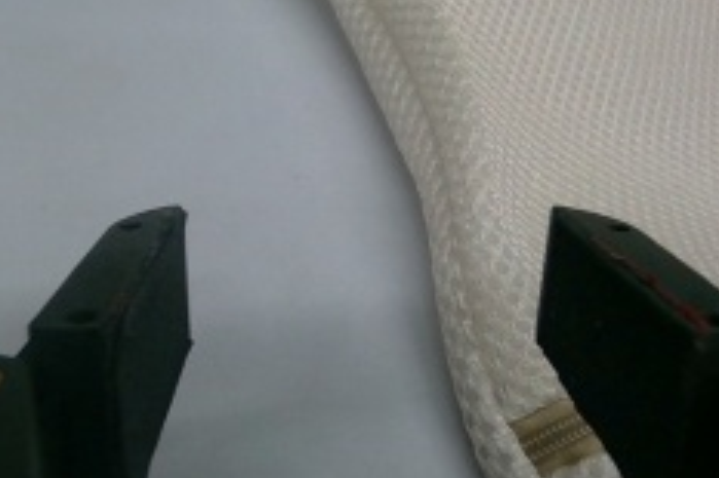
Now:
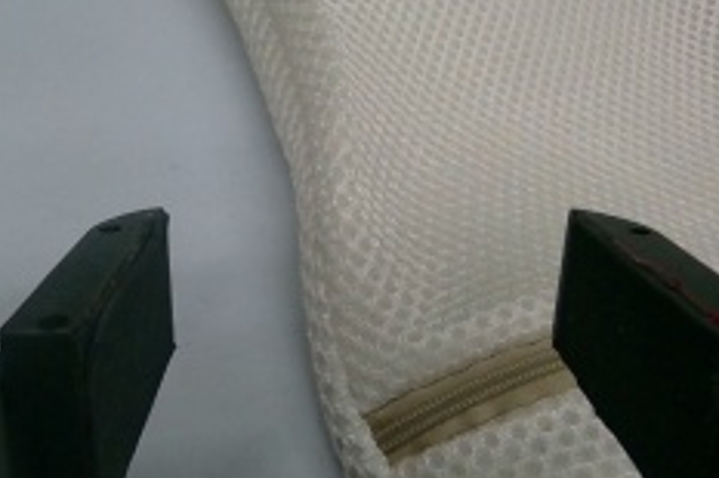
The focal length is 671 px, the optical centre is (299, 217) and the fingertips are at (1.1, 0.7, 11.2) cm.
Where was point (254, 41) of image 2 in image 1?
[373, 62]
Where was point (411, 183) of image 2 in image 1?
[535, 203]
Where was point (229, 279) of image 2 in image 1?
[357, 283]
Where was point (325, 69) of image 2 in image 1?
[457, 86]
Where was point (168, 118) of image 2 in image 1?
[292, 131]
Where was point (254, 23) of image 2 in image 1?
[374, 45]
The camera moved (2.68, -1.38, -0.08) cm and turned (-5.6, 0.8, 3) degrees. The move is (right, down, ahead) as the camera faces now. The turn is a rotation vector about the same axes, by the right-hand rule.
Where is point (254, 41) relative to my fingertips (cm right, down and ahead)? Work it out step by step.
Match in image 1: (373, 62)
Lens distortion: small
With the camera's turn undone = (373, 62) rotated by (5.6, -0.8, -3) degrees = (355, -12)
Disparity in x = 355 − 254 = 101 px
Pixels from centre = 355 − 299 = 56 px
Depth = (focal length × move right − pixels from centre × move ahead) / disparity = (671 × 2.68 − 56 × (-0.08)) / 101 = (1798.28 − (-4.48)) / 101 = 1802.76 / 101 = 17.8 cm
Right of the camera = (x − centre x) × depth / focal length = (254 − 299) × 17.8 / 671 = -1.2 cm
Down from the camera = (y − centre y) × depth / focal length = (41 − 217) × 17.8 / 671 = -4.7 cm
Offset = (right, down, depth) − fingertips = (-1.2, -4.7, 17.8) − (1.1, 0.7, 11.2) = (-2.3, -5.4, 6.6) cm
Would closing now pinch that exact spot? no
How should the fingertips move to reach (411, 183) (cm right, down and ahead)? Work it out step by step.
Match in image 1: (535, 203)
Lens distortion: small
With the camera's turn undone = (535, 203) rotated by (5.6, -0.8, -3) degrees = (524, 125)
Disparity in x = 524 − 411 = 113 px
Pixels from centre = 524 − 299 = 225 px
Depth = (focal length × move right − pixels from centre × move ahead) / disparity = (671 × 2.68 − 225 × (-0.08)) / 113 = (1798.28 − (-18)) / 113 = 1816.28 / 113 = 16.1 cm
Right of the camera = (x − centre x) × depth / focal length = (411 − 299) × 16.1 / 671 = 2.7 cm
Down from the camera = (y − centre y) × depth / focal length = (183 − 217) × 16.1 / 671 = -0.8 cm
Offset = (right, down, depth) − fingertips = (2.7, -0.8, 16.1) − (1.1, 0.7, 11.2) = (1.6, -1.5, 4.9) cm
Would closing now pinch that exact spot? no
